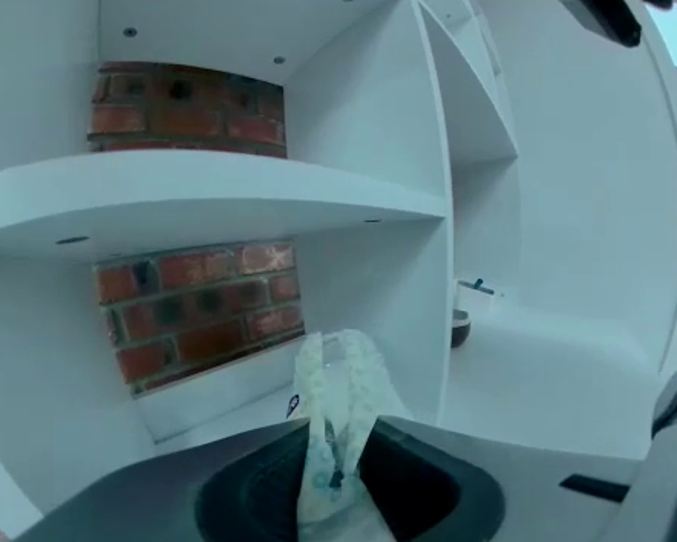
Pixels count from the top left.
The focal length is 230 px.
Question: camera to the bowl distance pls
(Unit: meters) Tell me briefly. Don't guess: give "not visible" if it isn't shown.
Answer: The bowl lies at roughly 0.439 metres from the camera.

